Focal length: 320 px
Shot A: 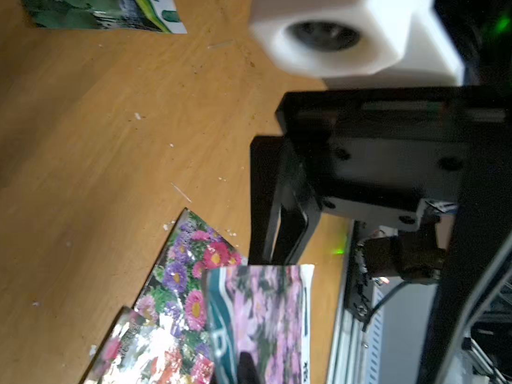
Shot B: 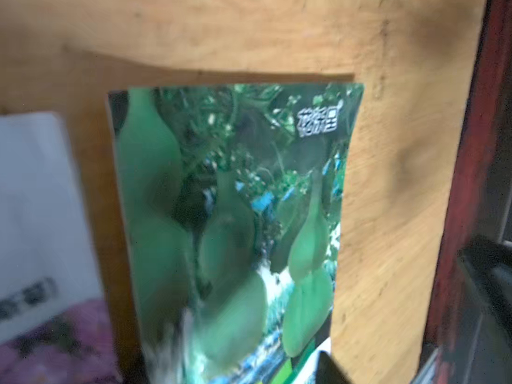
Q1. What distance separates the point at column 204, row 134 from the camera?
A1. Its depth is about 3.3 inches.

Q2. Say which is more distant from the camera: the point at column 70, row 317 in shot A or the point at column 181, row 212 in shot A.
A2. the point at column 181, row 212 in shot A

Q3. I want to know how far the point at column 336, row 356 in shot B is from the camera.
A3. Around 7.6 inches.

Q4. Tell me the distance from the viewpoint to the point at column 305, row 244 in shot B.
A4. The point at column 305, row 244 in shot B sits about 5.3 inches away.

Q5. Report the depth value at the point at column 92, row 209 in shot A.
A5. Estimated at 10.6 inches.

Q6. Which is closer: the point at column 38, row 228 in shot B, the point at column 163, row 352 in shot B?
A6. It's the point at column 38, row 228 in shot B.

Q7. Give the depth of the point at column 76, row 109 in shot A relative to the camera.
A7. It's roughly 10.8 inches from the lens.

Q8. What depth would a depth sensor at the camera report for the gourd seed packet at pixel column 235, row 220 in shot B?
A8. Roughly 4.0 inches.

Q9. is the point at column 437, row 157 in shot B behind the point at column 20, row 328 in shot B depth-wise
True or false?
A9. true

